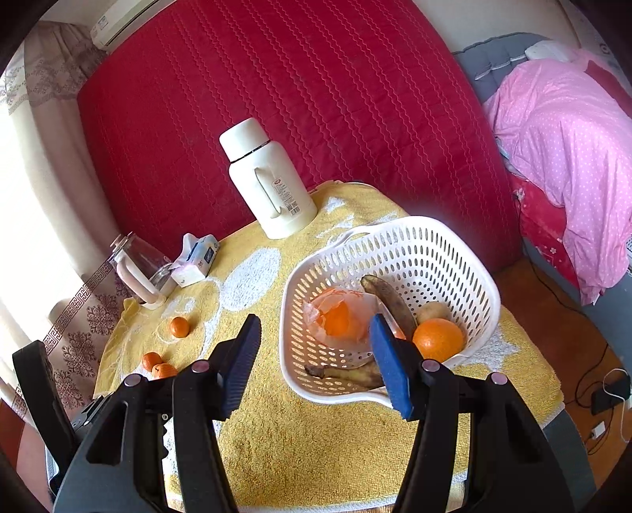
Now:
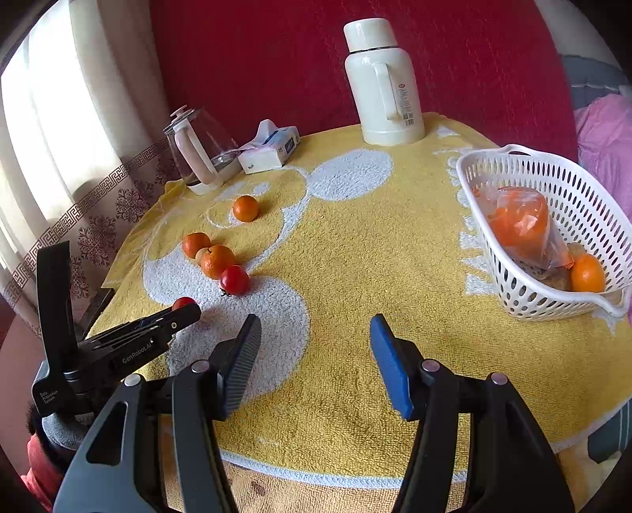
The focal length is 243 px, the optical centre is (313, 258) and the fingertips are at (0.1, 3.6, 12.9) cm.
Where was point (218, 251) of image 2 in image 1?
[162, 370]
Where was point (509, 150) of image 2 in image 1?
[346, 238]
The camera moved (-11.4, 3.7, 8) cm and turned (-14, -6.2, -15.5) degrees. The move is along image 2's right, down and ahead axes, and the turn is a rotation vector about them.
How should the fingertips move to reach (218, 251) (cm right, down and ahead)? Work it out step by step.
Match in image 1: (162, 370)
Lens distortion: too large to triangulate
Depth: about 25.5 cm
Right of the camera: about -10.5 cm
Down from the camera: about -0.8 cm
From the fingertips = (right, down, depth) - fingertips = (-10.5, -0.8, 25.5) - (0.1, 3.6, 12.9) = (-10.6, -4.4, 12.6) cm
Between the fingers? no
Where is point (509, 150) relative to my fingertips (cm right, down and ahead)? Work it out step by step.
Match in image 1: (346, 238)
Lens distortion: too large to triangulate
Depth: about 16.0 cm
Right of the camera: about 19.0 cm
Down from the camera: about -10.5 cm
From the fingertips = (right, down, depth) - fingertips = (19.0, -10.5, 16.0) - (0.1, 3.6, 12.9) = (18.9, -14.1, 3.1) cm
Between the fingers? no
